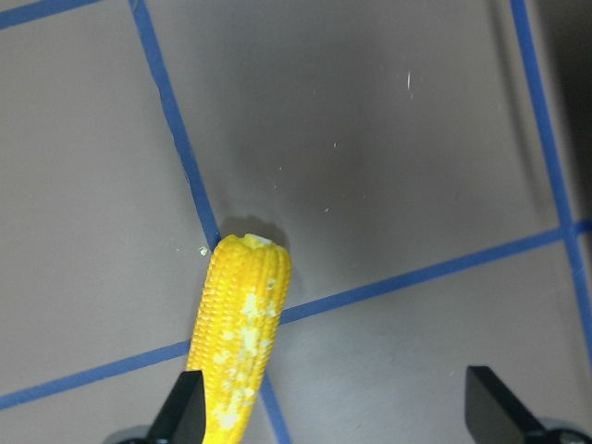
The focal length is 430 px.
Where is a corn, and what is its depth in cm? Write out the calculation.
Position in the image: (245, 289)
Edge pixels: (194, 330), (271, 350)
Span in the image = √((271 - 194)² + (350 - 330)²) = 80 px
Physical span ≈ 4.9 cm
Depth = focal length · physical span / span in the image = 430 · 4.9 / 80 = 26.3 cm
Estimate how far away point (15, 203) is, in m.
0.284
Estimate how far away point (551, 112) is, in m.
0.294
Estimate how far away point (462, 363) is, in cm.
31.7
